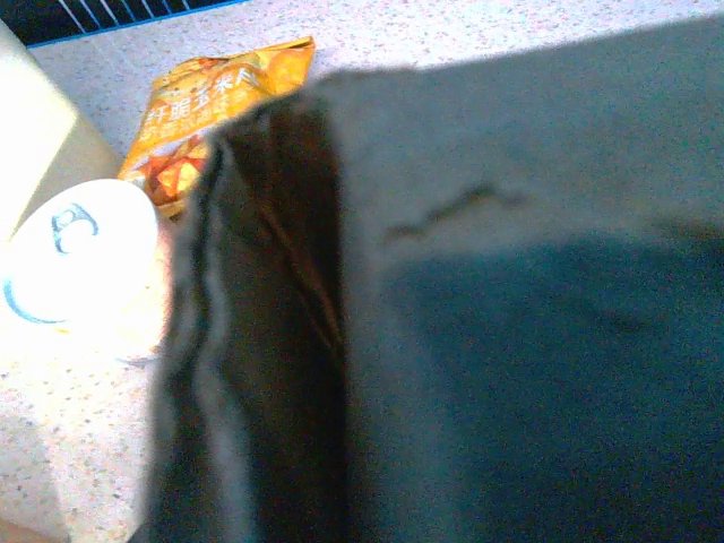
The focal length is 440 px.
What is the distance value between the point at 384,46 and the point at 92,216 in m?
0.230

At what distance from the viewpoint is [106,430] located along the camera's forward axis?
21.9cm

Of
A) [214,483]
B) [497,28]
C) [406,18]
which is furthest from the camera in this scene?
[406,18]

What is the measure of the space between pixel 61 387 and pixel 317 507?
0.240 metres

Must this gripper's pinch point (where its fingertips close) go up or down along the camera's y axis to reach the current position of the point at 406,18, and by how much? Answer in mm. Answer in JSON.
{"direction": "up", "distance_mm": 225}

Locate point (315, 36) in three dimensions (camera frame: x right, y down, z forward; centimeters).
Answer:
(-3.7, -18.2, 34.1)

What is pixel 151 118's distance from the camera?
28.7 centimetres

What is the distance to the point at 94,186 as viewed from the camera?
0.210 meters

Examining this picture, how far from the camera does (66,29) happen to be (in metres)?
0.432

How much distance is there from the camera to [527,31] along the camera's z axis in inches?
11.80

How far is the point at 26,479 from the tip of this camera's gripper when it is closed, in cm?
21.7

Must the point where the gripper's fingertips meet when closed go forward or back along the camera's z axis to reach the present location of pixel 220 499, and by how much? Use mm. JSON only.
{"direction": "back", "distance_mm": 35}

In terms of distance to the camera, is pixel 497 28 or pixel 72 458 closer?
pixel 72 458

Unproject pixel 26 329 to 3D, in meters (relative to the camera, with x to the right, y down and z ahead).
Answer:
(-0.199, 0.035, 0.258)

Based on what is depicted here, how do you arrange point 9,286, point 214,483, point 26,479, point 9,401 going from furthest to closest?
point 9,401
point 26,479
point 9,286
point 214,483

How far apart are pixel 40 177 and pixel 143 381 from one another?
0.392 feet

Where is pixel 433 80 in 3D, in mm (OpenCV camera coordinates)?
(43, -113, 262)

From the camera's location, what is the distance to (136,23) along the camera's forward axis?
0.421 meters

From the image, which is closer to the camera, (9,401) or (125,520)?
(125,520)

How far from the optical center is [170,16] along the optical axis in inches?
16.00

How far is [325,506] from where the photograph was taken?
0.057m

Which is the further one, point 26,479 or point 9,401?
point 9,401

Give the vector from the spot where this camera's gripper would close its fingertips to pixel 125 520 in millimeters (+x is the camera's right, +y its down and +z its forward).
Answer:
(-109, 79, 104)

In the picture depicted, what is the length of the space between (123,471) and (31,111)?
0.616ft

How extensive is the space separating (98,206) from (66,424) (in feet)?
0.378

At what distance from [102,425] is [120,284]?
0.087 metres

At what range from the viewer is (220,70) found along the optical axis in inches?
10.96
